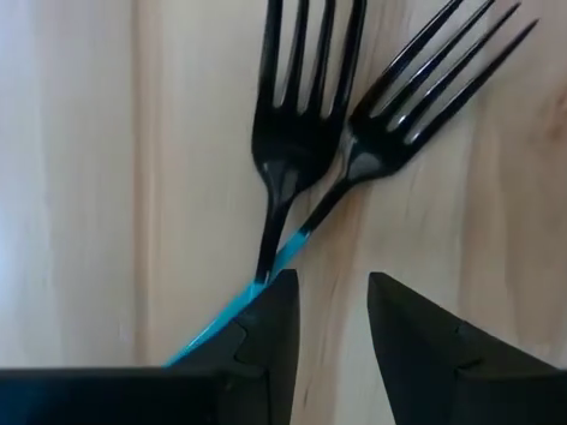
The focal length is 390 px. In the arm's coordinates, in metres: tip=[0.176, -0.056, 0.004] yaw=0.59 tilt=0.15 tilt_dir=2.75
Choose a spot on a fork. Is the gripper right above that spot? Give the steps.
Fork: at (387, 142)
Spot straight below the gripper: (335, 268)
Offset right in the picture ≈ 0.014 m
Offset up in the picture ≈ 0.040 m
Picture right, in the arm's axes = (cos(yaw), sin(yaw)) = (cos(0.59), sin(0.59)) = (0.831, 0.556)
Picture up, in the arm's axes = (-sin(yaw), cos(yaw)) = (-0.556, 0.831)
Move = offset right · picture right + offset up · picture up = 0.014 · (0.831, 0.556) + 0.040 · (-0.556, 0.831) = (-0.011, 0.041) m
Target = tip + move = (0.176, -0.056) + (-0.011, 0.041) = (0.165, -0.015) m
Distance to move = √((-0.011)² + 0.041²) = 0.042 m
Lined up (within 0.02 m)? 0.042 ≥ 0.02, so no
